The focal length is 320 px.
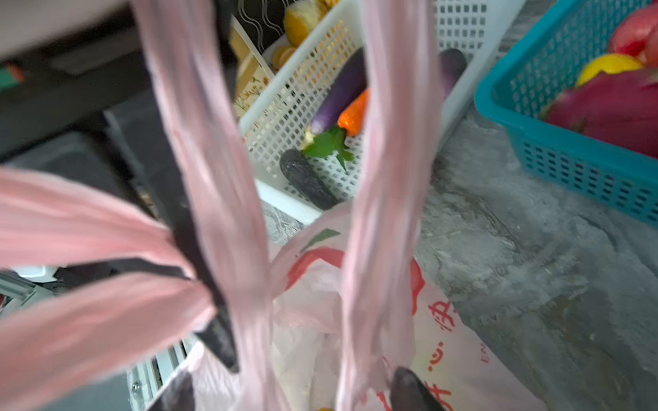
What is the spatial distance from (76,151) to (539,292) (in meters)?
0.350

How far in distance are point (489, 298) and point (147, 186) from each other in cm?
31.8

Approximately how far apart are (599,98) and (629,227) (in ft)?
0.360

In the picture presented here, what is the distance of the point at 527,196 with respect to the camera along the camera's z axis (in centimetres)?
35.3

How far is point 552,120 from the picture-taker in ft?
1.020

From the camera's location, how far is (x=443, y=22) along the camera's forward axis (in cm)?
45.0

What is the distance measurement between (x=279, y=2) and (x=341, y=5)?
10.86 inches

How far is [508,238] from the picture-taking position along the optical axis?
0.337 metres

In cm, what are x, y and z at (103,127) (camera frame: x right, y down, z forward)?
(-6.1, -2.0, 7.9)

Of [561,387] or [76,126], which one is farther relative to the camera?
[561,387]

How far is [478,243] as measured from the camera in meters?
0.345

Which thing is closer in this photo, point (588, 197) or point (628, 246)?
point (628, 246)

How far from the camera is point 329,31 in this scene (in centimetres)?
49.6

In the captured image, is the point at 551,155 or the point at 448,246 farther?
the point at 448,246

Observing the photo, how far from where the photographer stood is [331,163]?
47.4 centimetres

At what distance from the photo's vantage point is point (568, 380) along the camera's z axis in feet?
0.876

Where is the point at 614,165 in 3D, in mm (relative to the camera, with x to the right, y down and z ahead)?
(187, -25, 234)

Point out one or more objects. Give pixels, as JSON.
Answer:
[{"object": "free handle", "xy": [388, 154]}]
